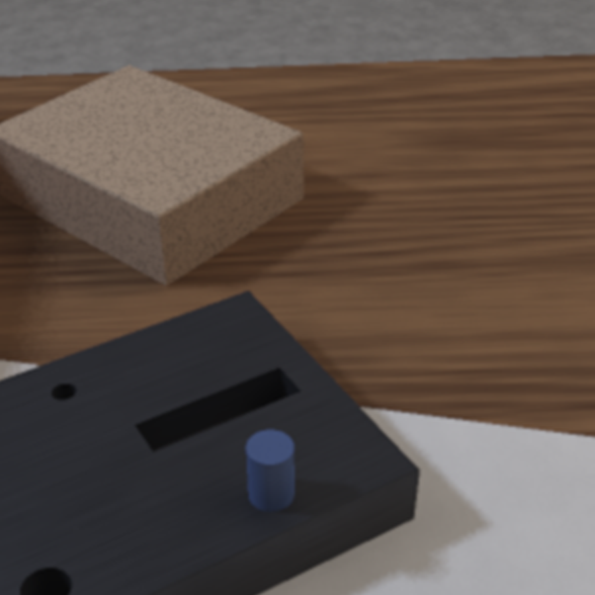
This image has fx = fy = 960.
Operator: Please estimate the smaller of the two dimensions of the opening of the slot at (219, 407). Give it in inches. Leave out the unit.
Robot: 0.5
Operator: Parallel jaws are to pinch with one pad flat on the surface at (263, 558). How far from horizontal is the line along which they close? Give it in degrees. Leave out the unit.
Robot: 0
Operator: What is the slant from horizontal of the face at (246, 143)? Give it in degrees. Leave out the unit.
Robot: 0
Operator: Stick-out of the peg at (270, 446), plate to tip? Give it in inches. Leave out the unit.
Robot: 0.7
